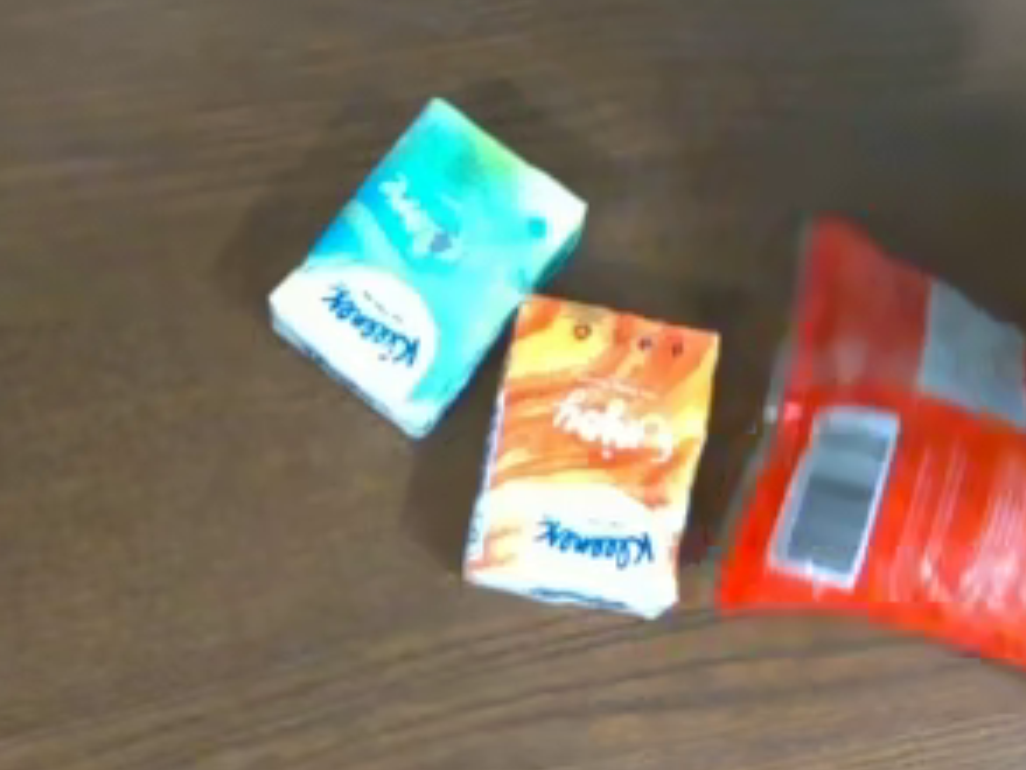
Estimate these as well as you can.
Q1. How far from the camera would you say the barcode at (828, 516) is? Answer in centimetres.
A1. about 28.6 centimetres

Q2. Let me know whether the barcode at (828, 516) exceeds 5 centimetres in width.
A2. no

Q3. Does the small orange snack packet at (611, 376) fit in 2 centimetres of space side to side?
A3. no

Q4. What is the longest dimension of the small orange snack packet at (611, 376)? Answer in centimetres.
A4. about 7.6 centimetres

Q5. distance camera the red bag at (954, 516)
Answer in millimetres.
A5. about 283 millimetres

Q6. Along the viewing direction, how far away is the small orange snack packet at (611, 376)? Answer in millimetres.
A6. about 292 millimetres

